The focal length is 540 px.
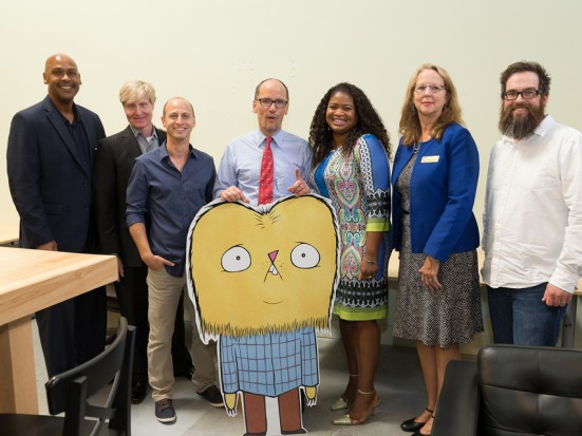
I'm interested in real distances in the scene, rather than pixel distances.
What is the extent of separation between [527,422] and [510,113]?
1.16m

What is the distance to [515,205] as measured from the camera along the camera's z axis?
2097mm

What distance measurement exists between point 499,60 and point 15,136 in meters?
2.73

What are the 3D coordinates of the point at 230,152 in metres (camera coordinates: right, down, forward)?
(-0.29, -0.32, 2.62)

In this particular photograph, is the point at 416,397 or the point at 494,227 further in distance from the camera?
the point at 416,397

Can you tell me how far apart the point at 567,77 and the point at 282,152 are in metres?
1.81

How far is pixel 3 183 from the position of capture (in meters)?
4.59

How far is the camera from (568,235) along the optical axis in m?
1.99

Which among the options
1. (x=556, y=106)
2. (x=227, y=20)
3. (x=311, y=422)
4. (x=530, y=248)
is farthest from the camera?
(x=227, y=20)

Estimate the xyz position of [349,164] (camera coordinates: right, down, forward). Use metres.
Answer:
(0.26, -0.24, 2.40)

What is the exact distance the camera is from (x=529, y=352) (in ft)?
5.37

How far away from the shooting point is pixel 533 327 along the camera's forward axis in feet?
6.95

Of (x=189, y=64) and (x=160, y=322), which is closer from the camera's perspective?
(x=160, y=322)

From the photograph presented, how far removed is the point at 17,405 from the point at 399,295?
1.56 meters

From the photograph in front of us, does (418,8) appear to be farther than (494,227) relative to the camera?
Yes

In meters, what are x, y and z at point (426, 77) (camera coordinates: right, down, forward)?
(0.56, -0.58, 2.24)

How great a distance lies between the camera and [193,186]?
260 cm

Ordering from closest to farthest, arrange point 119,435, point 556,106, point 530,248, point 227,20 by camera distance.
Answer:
1. point 119,435
2. point 530,248
3. point 556,106
4. point 227,20

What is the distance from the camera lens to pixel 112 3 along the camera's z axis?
13.3 feet

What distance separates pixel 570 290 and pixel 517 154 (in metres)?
0.55

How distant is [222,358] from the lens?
2339 millimetres

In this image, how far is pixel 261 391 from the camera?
7.75 ft

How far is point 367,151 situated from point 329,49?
1.47m
